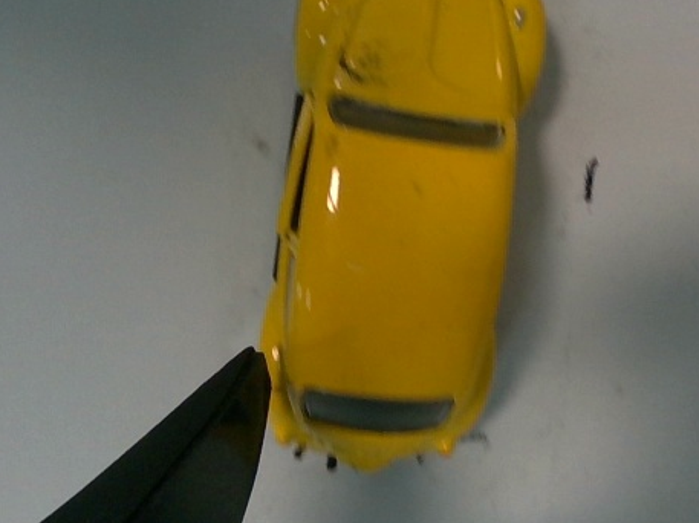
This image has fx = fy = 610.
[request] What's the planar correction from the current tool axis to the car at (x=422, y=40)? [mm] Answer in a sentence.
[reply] You'd move 11 mm to the left and 44 mm up.
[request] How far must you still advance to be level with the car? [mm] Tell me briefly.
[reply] Still 30 mm.
